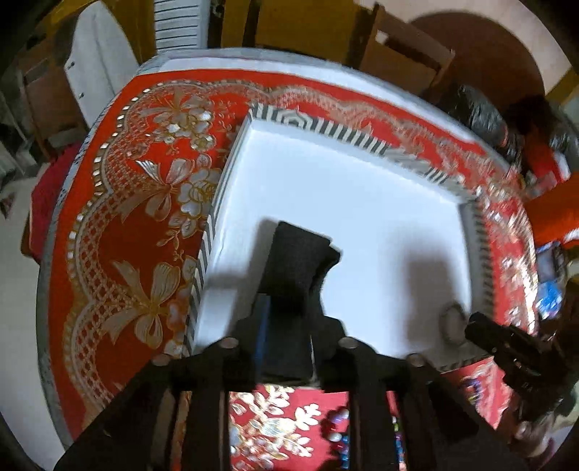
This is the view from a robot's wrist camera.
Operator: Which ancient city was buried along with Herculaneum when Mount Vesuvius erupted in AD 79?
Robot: Pompeii
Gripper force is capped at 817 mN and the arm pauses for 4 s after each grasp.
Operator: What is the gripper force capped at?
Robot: The gripper force is capped at 817 mN.
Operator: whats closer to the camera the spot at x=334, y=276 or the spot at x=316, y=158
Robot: The spot at x=334, y=276.
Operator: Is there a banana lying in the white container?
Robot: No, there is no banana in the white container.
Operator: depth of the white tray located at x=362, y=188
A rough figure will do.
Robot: 22 cm.
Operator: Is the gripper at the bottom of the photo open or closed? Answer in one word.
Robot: Open
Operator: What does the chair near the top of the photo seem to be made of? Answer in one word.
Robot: Wood
